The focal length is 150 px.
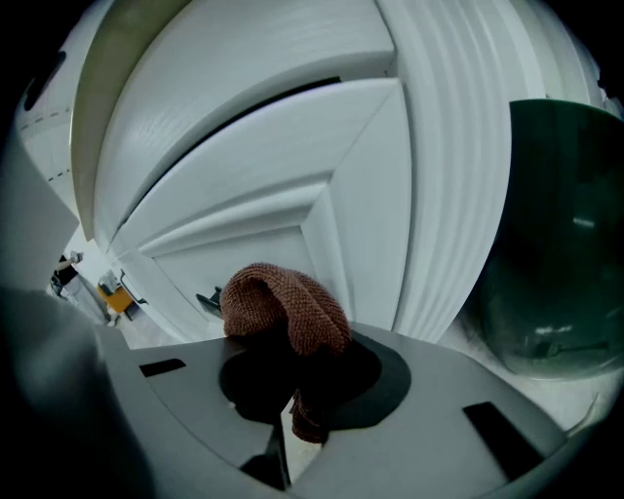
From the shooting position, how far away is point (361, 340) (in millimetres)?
69

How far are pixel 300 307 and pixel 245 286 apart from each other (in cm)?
3.4

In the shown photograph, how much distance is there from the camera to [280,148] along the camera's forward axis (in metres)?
0.04

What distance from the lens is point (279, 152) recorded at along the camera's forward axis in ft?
0.15

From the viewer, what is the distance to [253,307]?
75 mm

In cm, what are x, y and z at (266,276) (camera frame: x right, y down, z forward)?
(-2.4, 1.5, 7.1)

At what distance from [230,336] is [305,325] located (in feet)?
0.16

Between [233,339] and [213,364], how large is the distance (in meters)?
0.02

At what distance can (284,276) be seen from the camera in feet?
0.23

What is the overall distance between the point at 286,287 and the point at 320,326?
0.02 meters

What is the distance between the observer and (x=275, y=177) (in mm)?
52

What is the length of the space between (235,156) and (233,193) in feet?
0.05

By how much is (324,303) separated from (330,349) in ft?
0.08

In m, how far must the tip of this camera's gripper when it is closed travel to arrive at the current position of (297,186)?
0.09

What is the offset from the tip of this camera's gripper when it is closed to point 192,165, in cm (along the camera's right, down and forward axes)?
(-5.0, -9.1, -5.5)

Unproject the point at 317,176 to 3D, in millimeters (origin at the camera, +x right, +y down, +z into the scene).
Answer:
(1, -26, 51)

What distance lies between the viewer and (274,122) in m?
0.04

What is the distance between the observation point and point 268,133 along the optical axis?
4.2 cm

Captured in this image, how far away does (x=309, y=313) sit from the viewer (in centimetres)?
6.6

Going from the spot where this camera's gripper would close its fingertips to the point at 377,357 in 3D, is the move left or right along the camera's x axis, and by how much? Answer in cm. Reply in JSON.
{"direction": "right", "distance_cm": 3.6}

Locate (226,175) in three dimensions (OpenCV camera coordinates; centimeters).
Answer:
(-3.8, -3.0, 5.4)

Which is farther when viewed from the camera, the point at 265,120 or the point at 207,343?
the point at 207,343
